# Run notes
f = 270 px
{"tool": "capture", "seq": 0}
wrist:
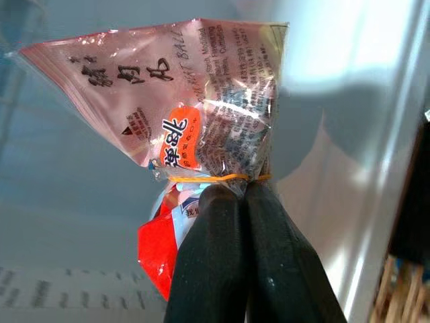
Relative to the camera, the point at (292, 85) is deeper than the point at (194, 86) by 11.3 cm.
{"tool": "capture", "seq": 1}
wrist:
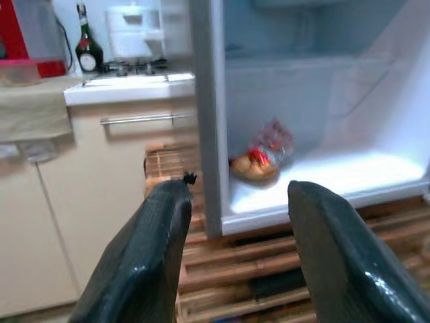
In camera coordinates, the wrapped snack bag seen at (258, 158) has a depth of 42.9 cm.
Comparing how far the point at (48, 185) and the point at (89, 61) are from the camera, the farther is the point at (89, 61).
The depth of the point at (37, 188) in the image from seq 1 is 75.1 cm.
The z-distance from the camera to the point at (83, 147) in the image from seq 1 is 73.8 cm.
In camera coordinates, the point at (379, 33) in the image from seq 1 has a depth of 46.9 cm.
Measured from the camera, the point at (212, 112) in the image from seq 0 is 10.0 cm away.
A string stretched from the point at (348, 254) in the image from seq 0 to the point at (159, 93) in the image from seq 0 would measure 14.0 cm.
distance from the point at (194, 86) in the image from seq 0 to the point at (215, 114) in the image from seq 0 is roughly 1.2 cm
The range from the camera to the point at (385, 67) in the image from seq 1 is 47.2 cm.
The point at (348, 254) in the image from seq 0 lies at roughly 16.1 cm from the camera.
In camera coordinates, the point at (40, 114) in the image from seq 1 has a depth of 66.0 cm.
